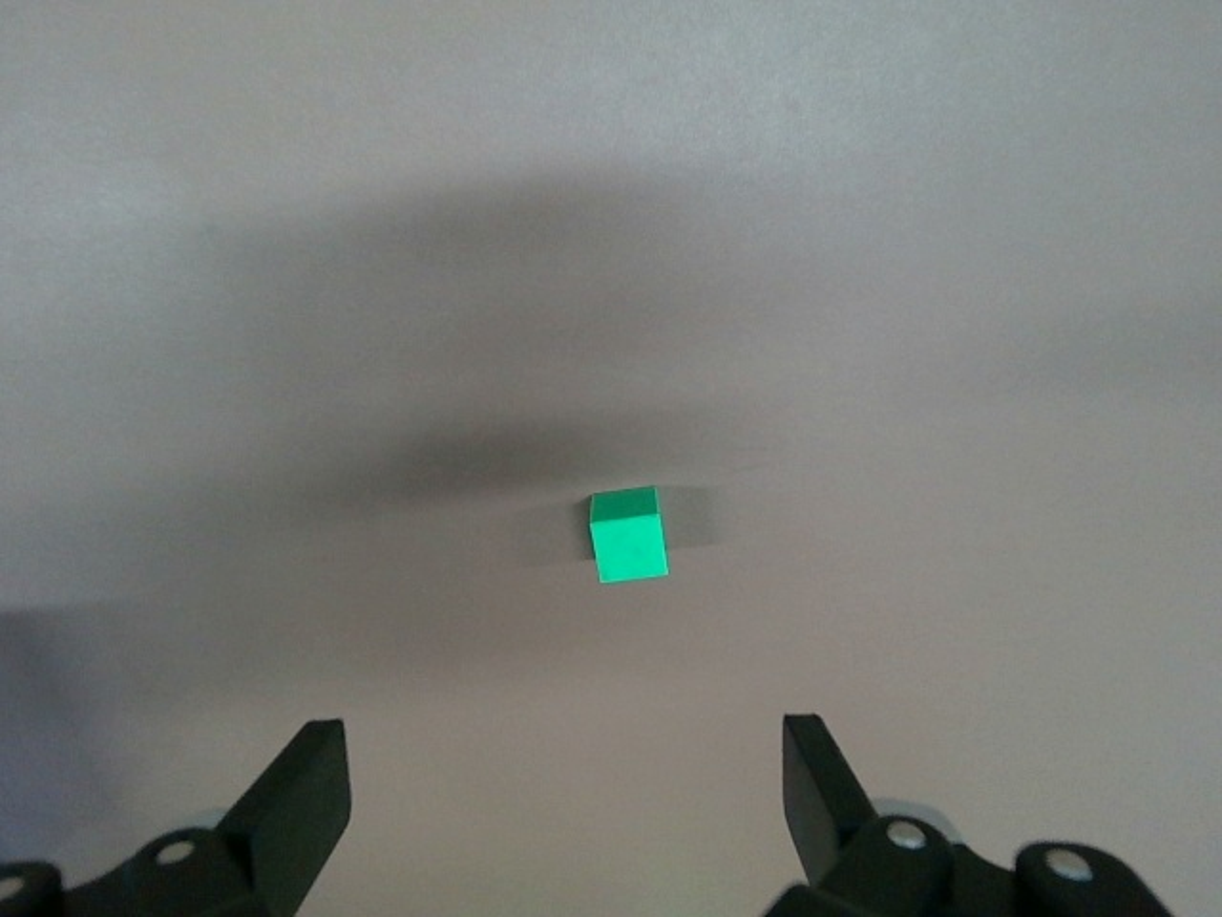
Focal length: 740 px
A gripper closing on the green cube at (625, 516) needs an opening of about 1.4in.
